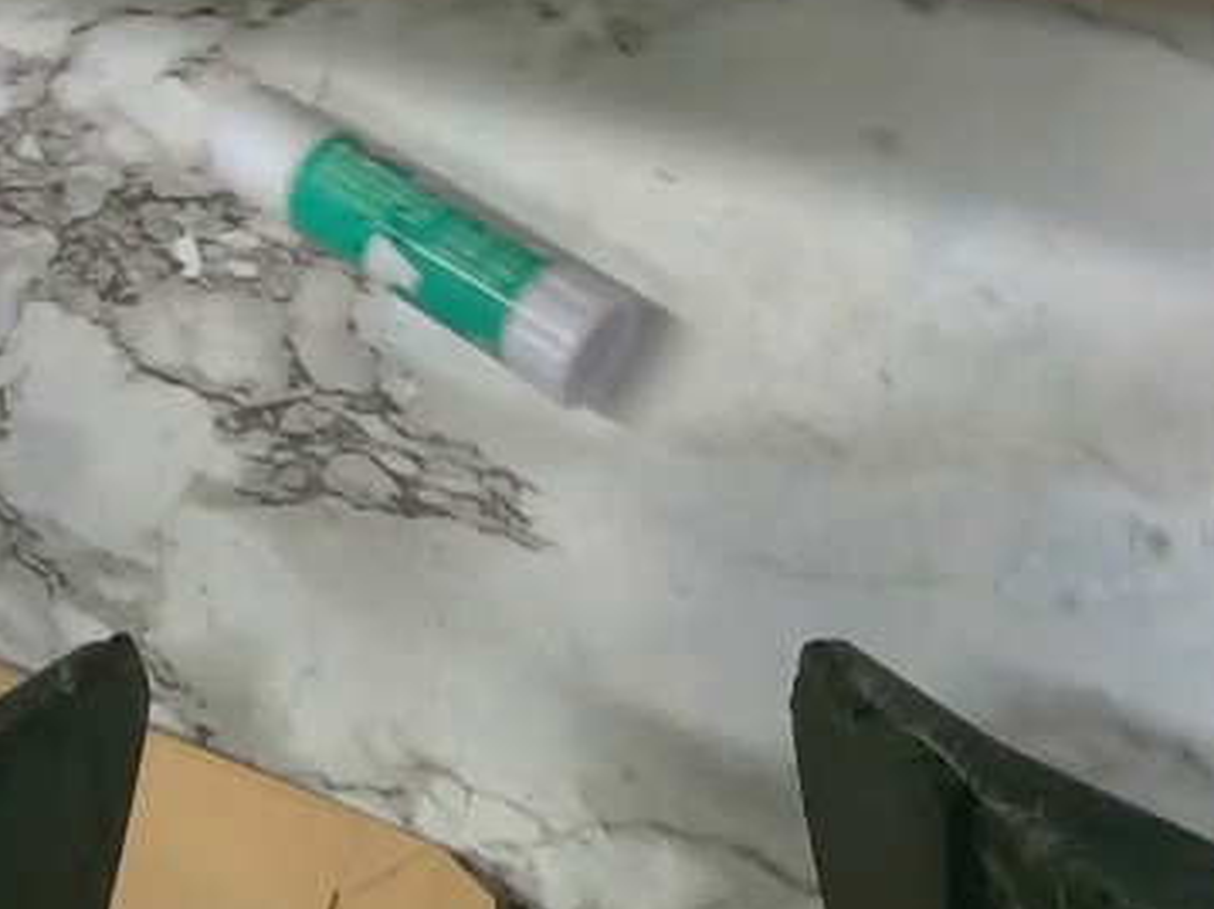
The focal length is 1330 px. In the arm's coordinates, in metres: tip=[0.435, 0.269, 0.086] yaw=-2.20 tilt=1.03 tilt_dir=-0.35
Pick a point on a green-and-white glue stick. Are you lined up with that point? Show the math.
Green-and-white glue stick: pixel (547, 313)
Going straight down, the gripper lands at: (662, 662)
Error right in the image ≈ -0.010 m
Error up in the image ≈ 0.053 m
Image right, in the arm's axes = (cos(yaw), sin(yaw)) = (cos(-2.20), sin(-2.20)) = (-0.589, -0.808)
Image up, in the arm's axes = (-sin(yaw), cos(yaw)) = (0.808, -0.589)
Move = error right · image right + error up · image up = -0.010 · (-0.589, -0.808) + 0.053 · (0.808, -0.589) = (0.049, -0.023) m
Goal = tip + move = (0.435, 0.269) + (0.049, -0.023) = (0.484, 0.246) m
Length of the move = √(0.049² + (-0.023)²) = 0.054 m
Lined up (within 0.02 m)? 0.054 ≥ 0.02, so no
